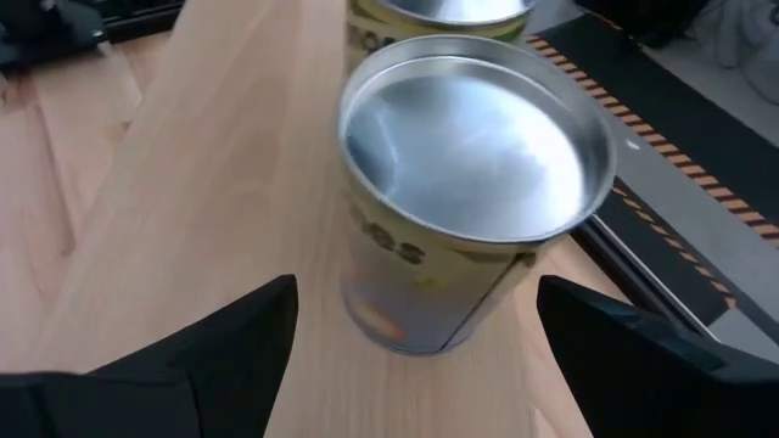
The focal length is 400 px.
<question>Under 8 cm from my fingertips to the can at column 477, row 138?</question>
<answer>Yes</answer>
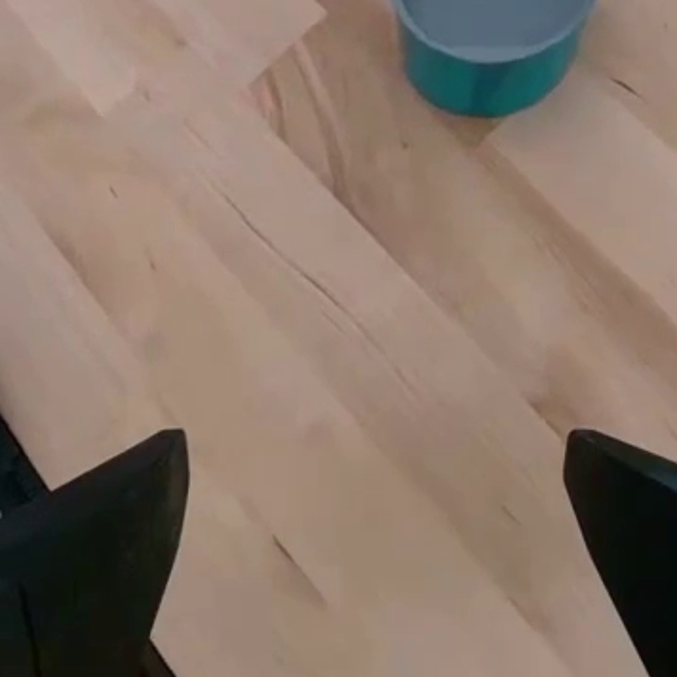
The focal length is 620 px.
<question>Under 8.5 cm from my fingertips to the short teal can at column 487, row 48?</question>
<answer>No</answer>
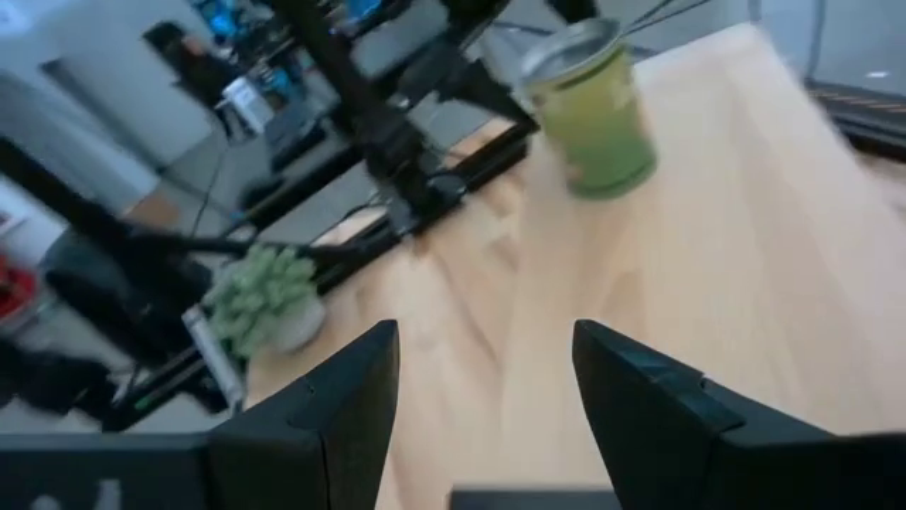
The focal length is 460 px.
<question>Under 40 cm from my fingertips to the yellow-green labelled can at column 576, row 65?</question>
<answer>Yes</answer>
